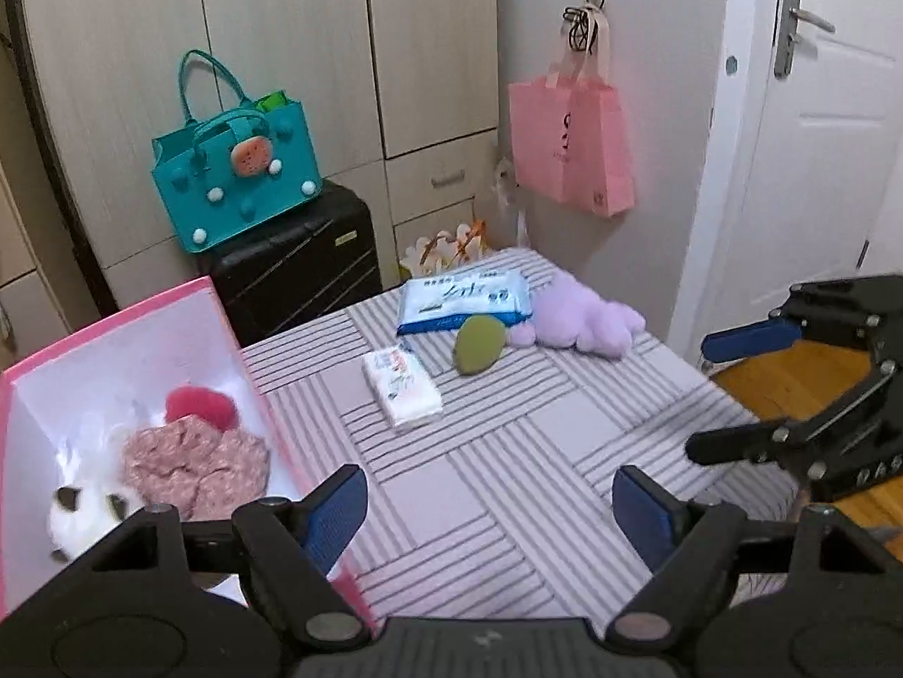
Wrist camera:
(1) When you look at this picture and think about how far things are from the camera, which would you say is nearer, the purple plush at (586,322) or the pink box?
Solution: the pink box
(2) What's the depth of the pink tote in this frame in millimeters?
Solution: 1030 mm
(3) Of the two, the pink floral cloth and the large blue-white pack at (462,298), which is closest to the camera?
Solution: the pink floral cloth
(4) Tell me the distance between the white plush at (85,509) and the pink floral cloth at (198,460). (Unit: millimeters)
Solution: 94 mm
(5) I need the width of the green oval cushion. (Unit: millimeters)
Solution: 42 mm
